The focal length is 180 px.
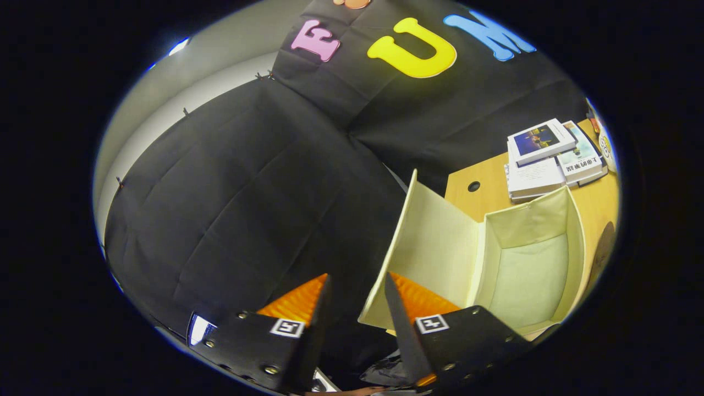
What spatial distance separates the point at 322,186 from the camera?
0.753m

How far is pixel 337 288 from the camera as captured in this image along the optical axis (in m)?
0.687

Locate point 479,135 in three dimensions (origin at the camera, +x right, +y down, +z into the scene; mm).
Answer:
(528, -344, 593)

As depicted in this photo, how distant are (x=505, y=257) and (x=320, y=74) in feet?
3.644

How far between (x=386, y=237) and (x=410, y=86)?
807 millimetres

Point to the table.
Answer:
(591, 203)

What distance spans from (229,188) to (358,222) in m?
0.565

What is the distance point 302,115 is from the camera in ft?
2.472

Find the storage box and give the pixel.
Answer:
(522,258)

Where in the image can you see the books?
[550,161]

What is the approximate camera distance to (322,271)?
26.30 inches

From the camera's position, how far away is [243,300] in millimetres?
460

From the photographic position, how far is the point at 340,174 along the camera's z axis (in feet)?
2.666

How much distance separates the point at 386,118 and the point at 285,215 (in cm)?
66.9

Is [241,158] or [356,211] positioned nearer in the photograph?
[241,158]

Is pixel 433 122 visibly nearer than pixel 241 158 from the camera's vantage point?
No

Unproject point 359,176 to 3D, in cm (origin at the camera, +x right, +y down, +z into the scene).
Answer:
(1.4, -16.0, 86.5)

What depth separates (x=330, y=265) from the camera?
69.5 centimetres

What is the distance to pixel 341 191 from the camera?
79.9 centimetres

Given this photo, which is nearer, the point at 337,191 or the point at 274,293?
the point at 274,293
